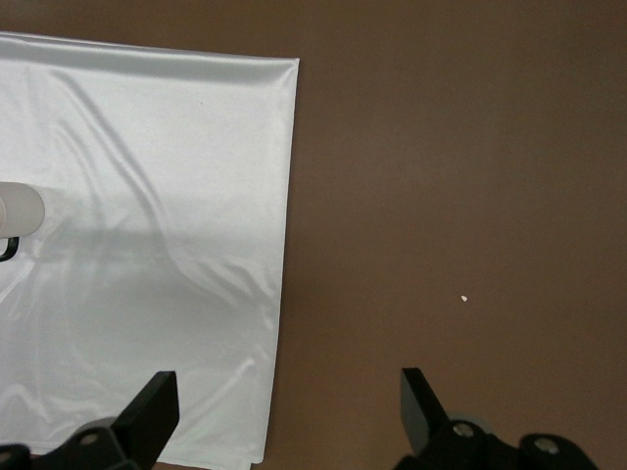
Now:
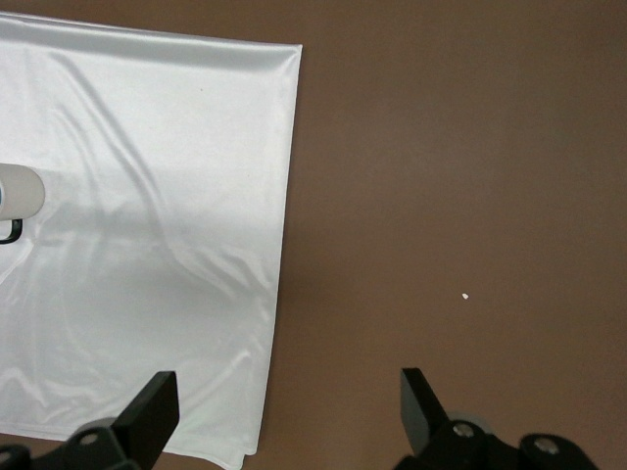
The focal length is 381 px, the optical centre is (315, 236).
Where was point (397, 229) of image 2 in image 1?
[396, 235]
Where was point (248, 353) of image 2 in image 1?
[253, 362]
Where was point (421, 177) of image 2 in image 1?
[418, 184]
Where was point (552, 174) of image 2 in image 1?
[543, 178]
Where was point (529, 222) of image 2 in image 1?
[523, 225]
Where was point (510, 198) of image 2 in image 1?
[505, 201]
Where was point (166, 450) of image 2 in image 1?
[172, 462]
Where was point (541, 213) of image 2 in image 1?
[534, 216]
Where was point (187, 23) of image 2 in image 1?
[186, 40]
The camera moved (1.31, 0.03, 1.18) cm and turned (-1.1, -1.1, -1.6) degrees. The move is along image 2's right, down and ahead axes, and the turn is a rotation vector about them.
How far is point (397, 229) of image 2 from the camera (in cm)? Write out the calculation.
Same point in image 1: (396, 235)
Lens distortion: small
Corrected for the turn = (396, 235) rotated by (1.1, 1.1, 1.6) degrees = (404, 230)
Parallax in x = 404 - 397 = 7 px, too small to triangulate
Depth by eye ~ 59.5 cm
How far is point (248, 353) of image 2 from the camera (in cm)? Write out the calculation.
Same point in image 1: (253, 362)
Lens distortion: small
Corrected for the turn = (253, 362) rotated by (1.1, 1.1, 1.6) degrees = (257, 352)
Parallax in x = 257 - 248 = 9 px, too small to triangulate
Depth by eye ~ 63.4 cm
